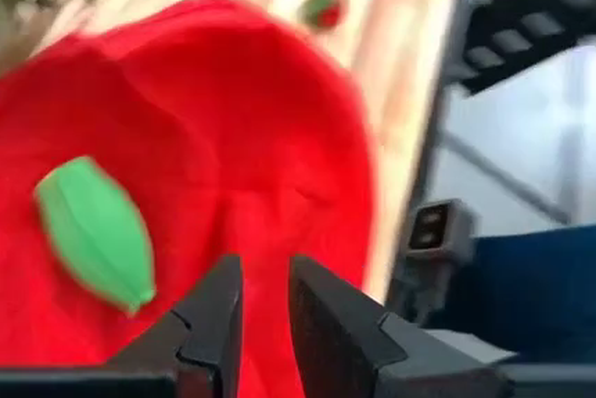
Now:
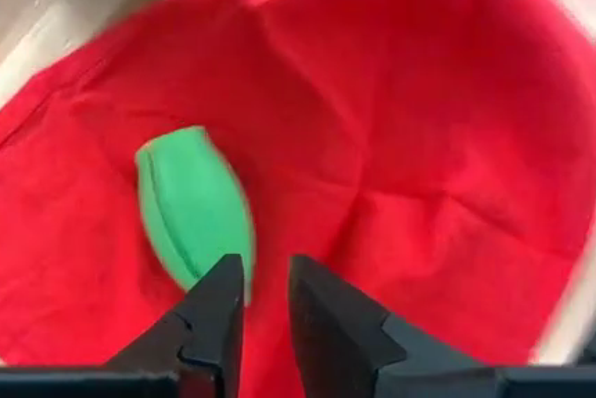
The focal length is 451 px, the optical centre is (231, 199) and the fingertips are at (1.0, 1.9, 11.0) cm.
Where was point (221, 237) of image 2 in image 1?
[130, 243]
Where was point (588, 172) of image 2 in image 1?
[365, 158]
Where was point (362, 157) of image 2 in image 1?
[217, 166]
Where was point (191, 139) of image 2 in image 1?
[85, 167]
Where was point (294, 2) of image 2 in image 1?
[145, 56]
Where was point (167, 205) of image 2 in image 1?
[79, 225]
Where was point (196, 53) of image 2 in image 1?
[69, 102]
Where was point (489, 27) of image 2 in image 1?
[283, 66]
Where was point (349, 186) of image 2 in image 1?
[213, 189]
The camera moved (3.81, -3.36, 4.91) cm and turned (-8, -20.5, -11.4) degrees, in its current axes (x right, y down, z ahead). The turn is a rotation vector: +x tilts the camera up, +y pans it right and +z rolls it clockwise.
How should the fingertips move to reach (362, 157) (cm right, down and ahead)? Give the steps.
Same point in image 1: (217, 166)
Lens distortion: small
With the camera's turn undone = (217, 166) rotated by (8, 20.5, 11.4) degrees = (399, 112)
Parallax in y = 112 - 157 = -45 px
Pixels from centre = 112 - 199 = -87 px
Depth = (focal length · move down - pixels from centre · move ahead) / parallax = (451 · (-3.36) - (-87) · 4.91) / (-45) = (-1515.36 - (-427.17)) / (-45) = -1088.19 / (-45) = 24.2 cm
Right of the camera = (x - centre x) · depth / focal length = (362 - 231) · 24.2 / 451 = 7.0 cm
Down from the camera = (y - centre y) · depth / focal length = (157 - 199) · 24.2 / 451 = -2.3 cm
From the fingertips = (right, down, depth) - fingertips = (7.0, -2.3, 24.2) - (1.0, 1.9, 11.0) = (6.0, -4.2, 13.2) cm
Between the fingers? no
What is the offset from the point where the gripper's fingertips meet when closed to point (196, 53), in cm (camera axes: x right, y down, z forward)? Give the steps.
Same point in image 1: (69, 102)
Lens distortion: small
With the camera's turn undone = (69, 102) rotated by (8, 20.5, 11.4) degrees = (261, 26)
Parallax in x = 261 - 196 = 65 px
Pixels from centre = 261 - 231 = 30 px
Depth = (focal length · move right - pixels from centre · move ahead) / parallax = (451 · 3.81 - 30 · 4.91) / 65 = (1718.31 - 147.3) / 65 = 1571.01 / 65 = 24.2 cm
Right of the camera = (x - centre x) · depth / focal length = (196 - 231) · 24.2 / 451 = -1.9 cm
Down from the camera = (y - centre y) · depth / focal length = (53 - 199) · 24.2 / 451 = -7.8 cm
From the fingertips = (right, down, depth) - fingertips = (-1.9, -7.8, 24.2) - (1.0, 1.9, 11.0) = (-2.9, -9.7, 13.2) cm
Between the fingers? no
